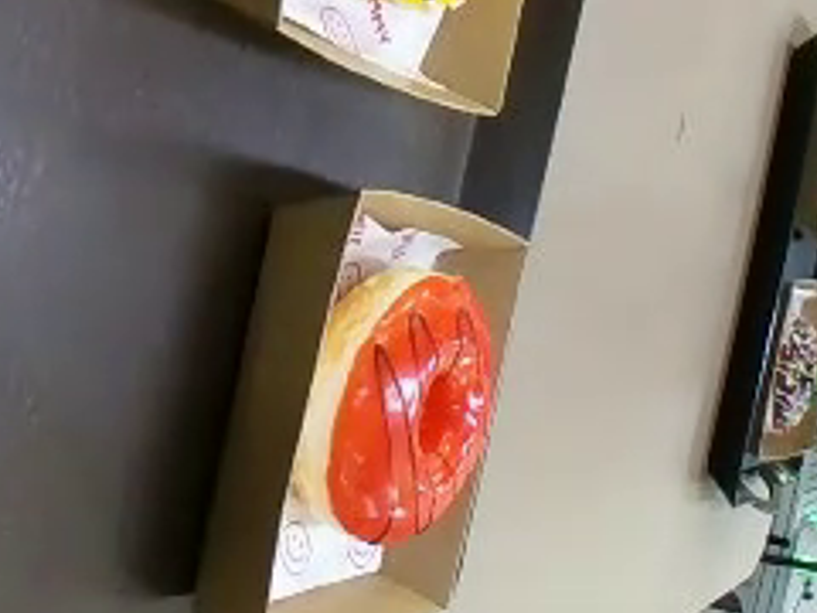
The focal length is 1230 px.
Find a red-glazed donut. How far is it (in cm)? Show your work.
Position in the image: (399, 410)
Edge pixels: (372, 538), (428, 275)
Apparent size = √((428 − 372)² + (538 − 275)²) = 269 px
True size ≈ 8.9 cm
Depth = focal length × true size ÷ apparent size = 1230 × 8.9 ÷ 269 = 40.7 cm
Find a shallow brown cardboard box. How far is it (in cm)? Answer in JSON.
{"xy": [468, 66], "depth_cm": 40.7}
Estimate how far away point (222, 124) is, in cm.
33.8
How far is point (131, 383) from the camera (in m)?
0.322
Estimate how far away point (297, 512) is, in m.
0.385
